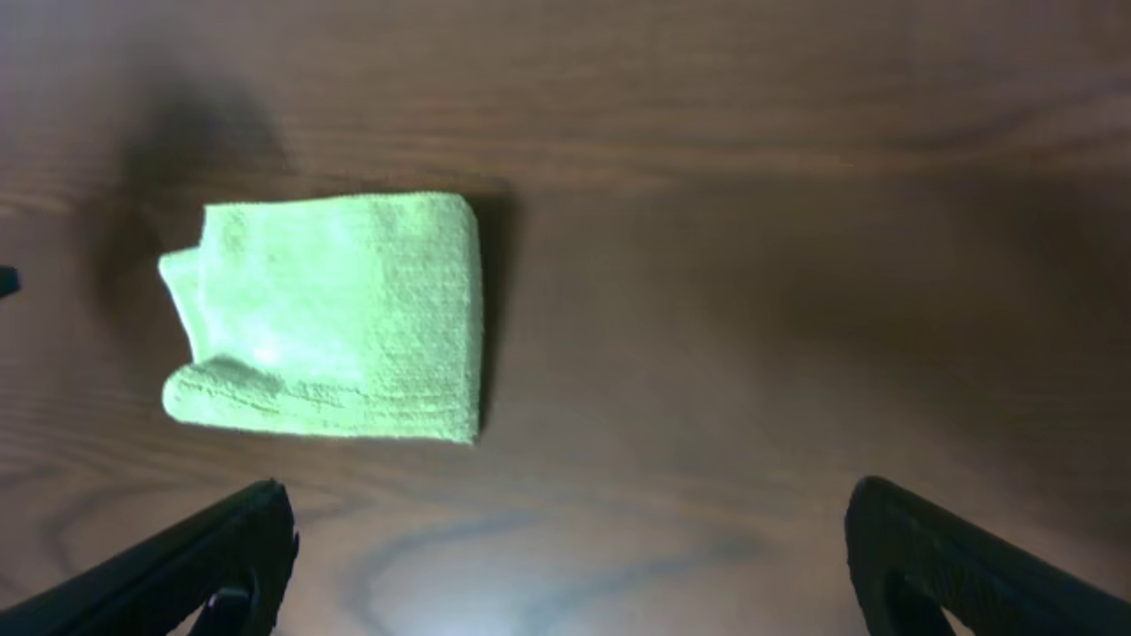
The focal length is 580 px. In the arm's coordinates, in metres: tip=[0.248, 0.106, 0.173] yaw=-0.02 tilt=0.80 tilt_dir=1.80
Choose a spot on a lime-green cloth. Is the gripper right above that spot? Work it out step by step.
Lime-green cloth: pixel (327, 294)
Where the gripper would land: (661, 522)
Gap right in the picture ~ -0.154 m
Gap up in the picture ~ 0.106 m
Picture right, in the arm's axes = (cos(yaw), sin(yaw)) = (cos(-0.02), sin(-0.02)) = (1.000, -0.020)
Picture up, in the arm's axes = (-sin(yaw), cos(yaw)) = (0.020, 1.000)
Move = gap right * picture right + gap up * picture up = -0.154 * (1.000, -0.020) + 0.106 * (0.020, 1.000) = (-0.152, 0.109) m
New position = tip + move = (0.248, 0.106) + (-0.152, 0.109) = (0.096, 0.215) m
Length of the move = sqrt((-0.152)**2 + 0.109**2) = 0.187 m
Lined up (within 0.02 m)? 0.187 >= 0.02, so no
